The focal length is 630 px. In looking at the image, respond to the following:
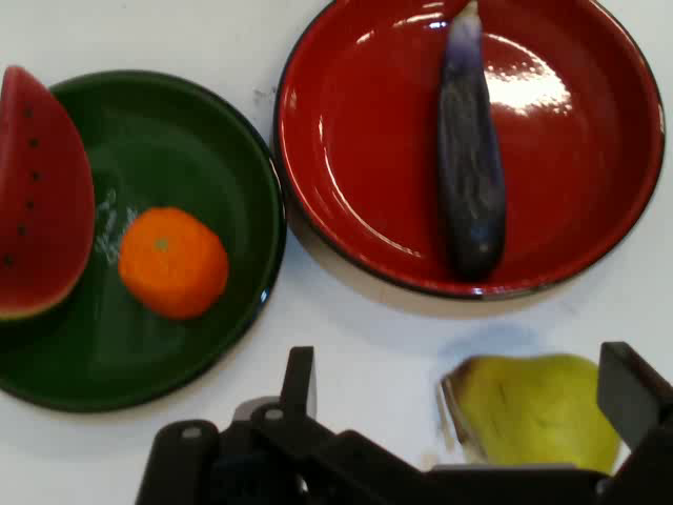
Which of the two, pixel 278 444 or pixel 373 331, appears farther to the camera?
pixel 373 331

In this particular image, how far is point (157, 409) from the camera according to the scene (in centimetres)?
38.8

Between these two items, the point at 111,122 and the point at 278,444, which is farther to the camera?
the point at 111,122

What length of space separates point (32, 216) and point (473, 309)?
25.7 centimetres

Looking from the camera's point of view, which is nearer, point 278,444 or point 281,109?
point 278,444

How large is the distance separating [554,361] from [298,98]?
231mm

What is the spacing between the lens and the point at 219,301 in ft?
1.336

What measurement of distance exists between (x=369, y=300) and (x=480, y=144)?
0.118 meters

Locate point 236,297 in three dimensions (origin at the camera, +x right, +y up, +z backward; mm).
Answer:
(-64, -29, -403)

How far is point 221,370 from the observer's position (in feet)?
1.291

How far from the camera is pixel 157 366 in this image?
0.391 meters

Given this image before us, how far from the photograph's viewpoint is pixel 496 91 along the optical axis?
445 millimetres

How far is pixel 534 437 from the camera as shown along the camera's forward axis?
30.5cm

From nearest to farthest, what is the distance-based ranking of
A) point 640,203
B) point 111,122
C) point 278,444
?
point 278,444, point 640,203, point 111,122

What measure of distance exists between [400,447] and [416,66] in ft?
0.850

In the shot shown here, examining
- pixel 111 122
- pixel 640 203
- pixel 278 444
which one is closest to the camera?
pixel 278 444

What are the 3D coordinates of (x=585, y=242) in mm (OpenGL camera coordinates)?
(152, 6, -392)

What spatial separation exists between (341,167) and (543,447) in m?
0.218

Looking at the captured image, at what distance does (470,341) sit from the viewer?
0.392m

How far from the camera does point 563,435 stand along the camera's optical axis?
11.81 inches

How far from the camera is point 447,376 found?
38.4 cm

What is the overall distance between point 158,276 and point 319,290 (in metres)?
0.100

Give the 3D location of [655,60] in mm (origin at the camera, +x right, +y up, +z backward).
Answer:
(223, 134, -449)
